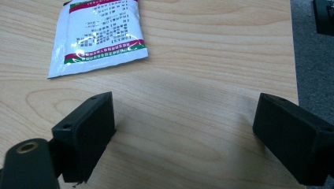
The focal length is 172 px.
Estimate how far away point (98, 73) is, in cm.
12.0
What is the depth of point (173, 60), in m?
0.124
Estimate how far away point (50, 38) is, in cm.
13.6
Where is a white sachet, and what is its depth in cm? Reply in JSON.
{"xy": [100, 33], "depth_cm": 12.6}
